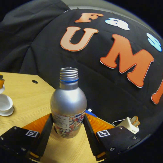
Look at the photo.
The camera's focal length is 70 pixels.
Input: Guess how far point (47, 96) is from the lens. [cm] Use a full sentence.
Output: Seen from the camera, point (47, 96) lies at a depth of 43.3 centimeters.
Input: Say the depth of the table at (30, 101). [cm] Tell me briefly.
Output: The depth at the table at (30, 101) is 28.4 centimeters.
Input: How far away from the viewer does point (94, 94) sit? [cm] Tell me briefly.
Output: Point (94, 94) is at a depth of 48.4 centimeters.
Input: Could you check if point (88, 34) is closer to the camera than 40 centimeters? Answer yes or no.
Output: no
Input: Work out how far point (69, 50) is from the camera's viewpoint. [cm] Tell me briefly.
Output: Point (69, 50) sits 52.2 centimeters from the camera.
